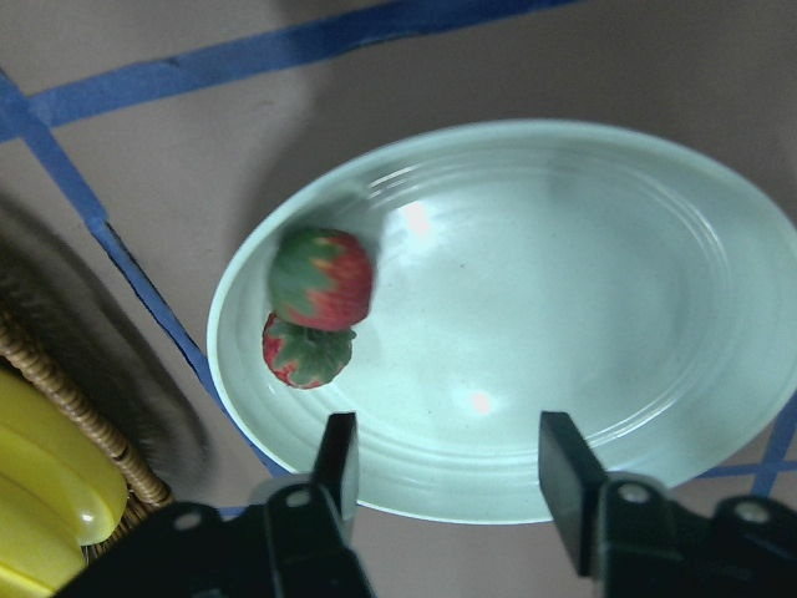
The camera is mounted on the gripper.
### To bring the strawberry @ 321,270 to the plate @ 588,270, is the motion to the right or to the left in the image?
right

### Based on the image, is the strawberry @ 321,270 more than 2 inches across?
no

